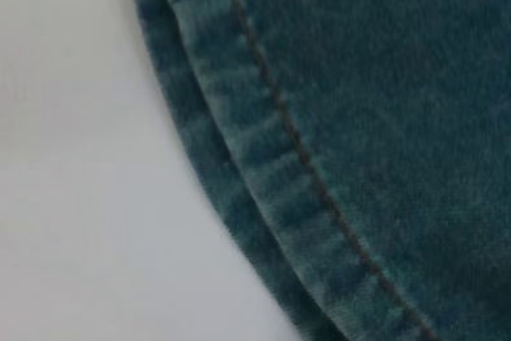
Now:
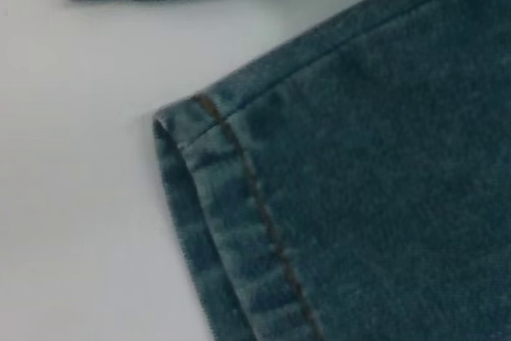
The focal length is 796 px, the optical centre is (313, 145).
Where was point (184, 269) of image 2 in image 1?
[166, 117]
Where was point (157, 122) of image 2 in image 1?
out of view
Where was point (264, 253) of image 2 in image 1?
[257, 99]
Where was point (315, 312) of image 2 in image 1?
[315, 159]
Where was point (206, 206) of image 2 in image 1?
[189, 44]
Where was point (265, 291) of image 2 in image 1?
[259, 141]
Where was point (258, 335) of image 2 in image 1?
[253, 192]
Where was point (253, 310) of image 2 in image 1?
[246, 162]
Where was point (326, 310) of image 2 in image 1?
[329, 155]
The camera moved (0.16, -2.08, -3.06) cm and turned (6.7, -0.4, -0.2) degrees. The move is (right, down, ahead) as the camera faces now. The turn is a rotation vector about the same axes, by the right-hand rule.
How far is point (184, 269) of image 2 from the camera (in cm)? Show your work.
Same point in image 1: (166, 117)
Lens distortion: small
Corrected for the turn = (166, 117) rotated by (-6.7, 0.4, 0.2) degrees = (171, 210)
Shift in y = 210 − 269 = -59 px
Pixels from centre = 210 − 145 = 65 px
Depth = (focal length × move down − pixels from centre × move ahead) / shift = (796 × (-2.08) − 65 × (-3.06)) / (-59) = (-1655.68 − (-198.9)) / (-59) = -1456.78 / (-59) = 24.7 cm
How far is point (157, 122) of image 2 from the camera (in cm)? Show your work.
Same point in image 1: out of view, so can't triangulate
Depth ≈ 25.1 cm
